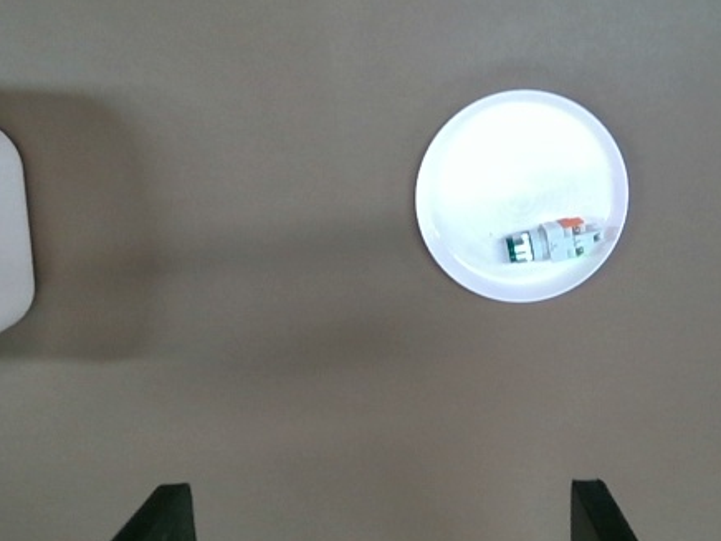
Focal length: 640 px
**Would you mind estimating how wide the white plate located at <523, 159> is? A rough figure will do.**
Around 19 cm, I'd say.

